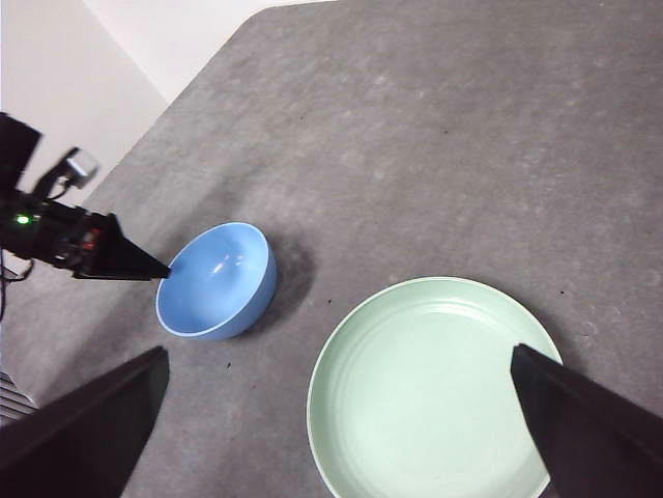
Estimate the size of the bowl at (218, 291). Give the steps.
True span ~ 13.0 cm
Edges: (172, 332), (266, 238)
Span in the image = sqrt((266 - 172)**2 + (332 - 238)**2) = 133 px
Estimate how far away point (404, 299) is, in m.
0.410
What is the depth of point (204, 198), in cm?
64.9
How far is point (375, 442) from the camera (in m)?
0.367
